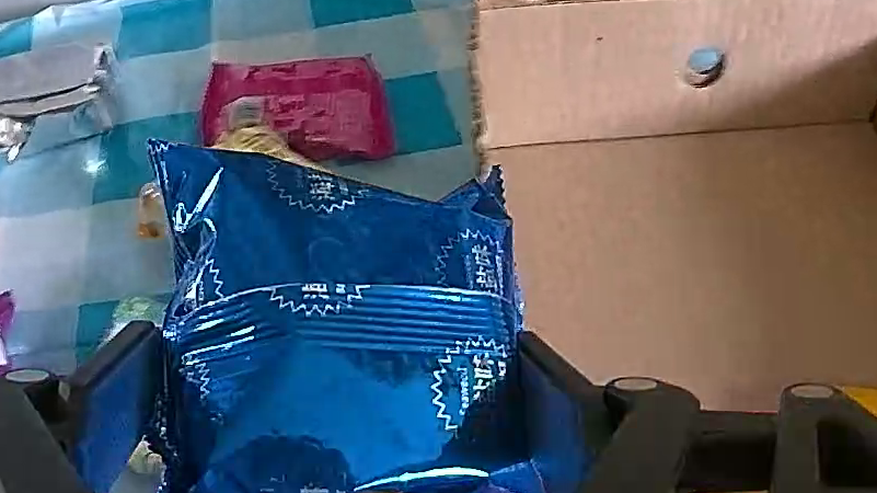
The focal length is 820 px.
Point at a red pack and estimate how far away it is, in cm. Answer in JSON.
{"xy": [330, 105], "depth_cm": 36.8}
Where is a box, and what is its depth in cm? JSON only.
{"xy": [749, 185], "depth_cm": 30.2}
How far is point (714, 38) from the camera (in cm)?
29.4
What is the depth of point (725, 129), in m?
0.320
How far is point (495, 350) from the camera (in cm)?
11.9
